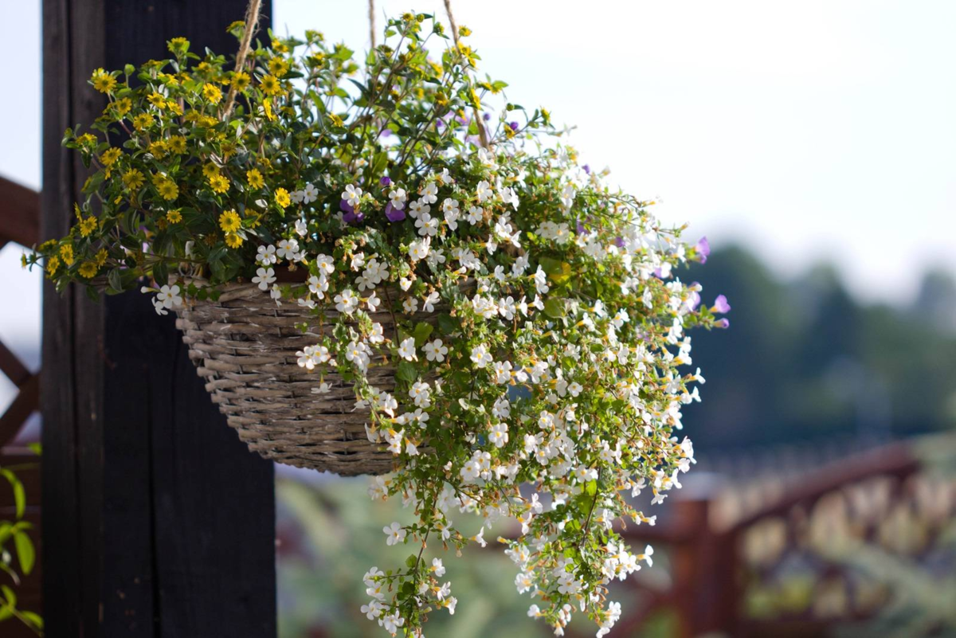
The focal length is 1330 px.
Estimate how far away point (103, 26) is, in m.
1.281
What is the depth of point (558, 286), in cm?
116.5
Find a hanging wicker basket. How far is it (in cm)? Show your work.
Location: (279, 383)
Edges: (195, 301), (384, 473)
Size in pixels = √((384 - 195)² + (473 - 301)²) = 256 px
Physical size ≈ 21.0 cm
Depth = focal length · physical size / size in pixels = 1330 · 21.0 / 256 = 109.1 cm
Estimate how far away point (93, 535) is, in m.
1.304
